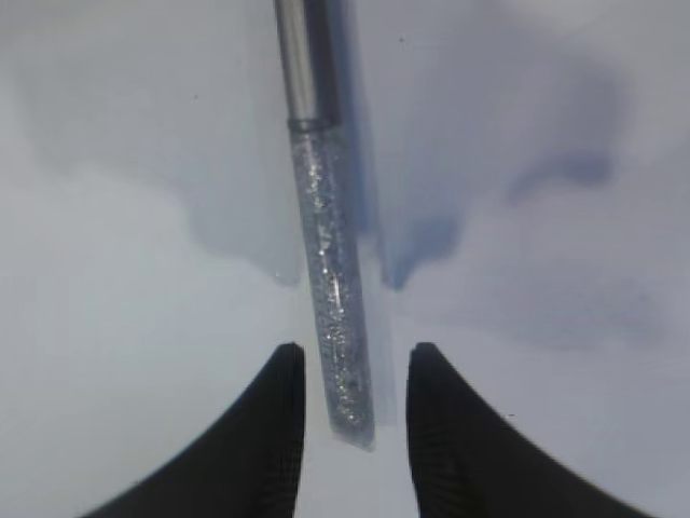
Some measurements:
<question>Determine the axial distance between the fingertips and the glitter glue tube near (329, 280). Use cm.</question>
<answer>~3 cm</answer>
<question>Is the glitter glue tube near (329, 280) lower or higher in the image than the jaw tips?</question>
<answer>higher</answer>
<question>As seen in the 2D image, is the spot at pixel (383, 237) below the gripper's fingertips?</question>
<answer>no</answer>
